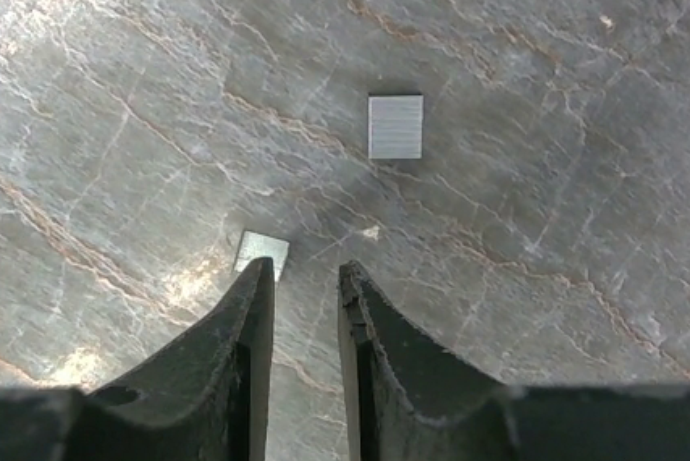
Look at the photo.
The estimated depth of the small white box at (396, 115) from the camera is 5.8in.
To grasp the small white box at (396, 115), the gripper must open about 0.5in.
